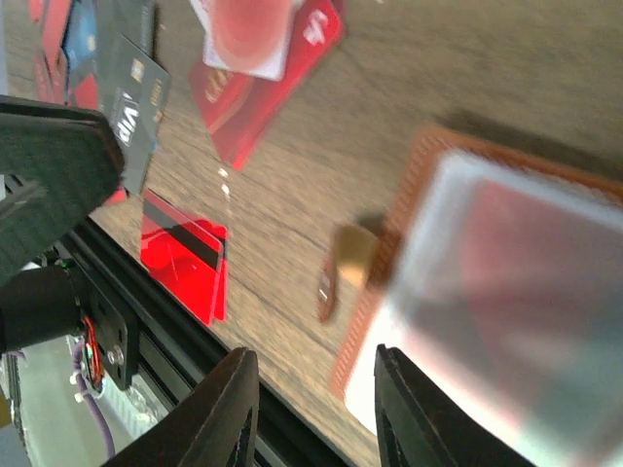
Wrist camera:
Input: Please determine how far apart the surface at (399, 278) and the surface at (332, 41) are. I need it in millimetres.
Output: 86
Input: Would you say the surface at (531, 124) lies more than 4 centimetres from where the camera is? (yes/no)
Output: Yes.
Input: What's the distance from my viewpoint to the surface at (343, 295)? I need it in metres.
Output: 0.148
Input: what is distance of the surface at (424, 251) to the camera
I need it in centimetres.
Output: 10.9
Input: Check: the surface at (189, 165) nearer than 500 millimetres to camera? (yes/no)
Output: Yes.
